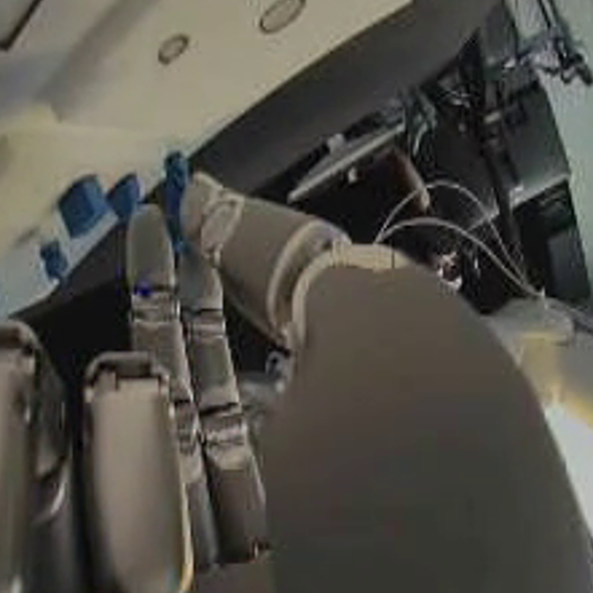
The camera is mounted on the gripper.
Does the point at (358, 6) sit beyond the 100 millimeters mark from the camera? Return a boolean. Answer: true
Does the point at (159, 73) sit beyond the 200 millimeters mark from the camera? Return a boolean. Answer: false
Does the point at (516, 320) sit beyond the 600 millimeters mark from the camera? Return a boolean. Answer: false
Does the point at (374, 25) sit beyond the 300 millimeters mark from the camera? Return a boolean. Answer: false
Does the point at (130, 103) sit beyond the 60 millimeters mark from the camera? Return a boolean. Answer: true
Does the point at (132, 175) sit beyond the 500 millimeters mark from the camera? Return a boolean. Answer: false
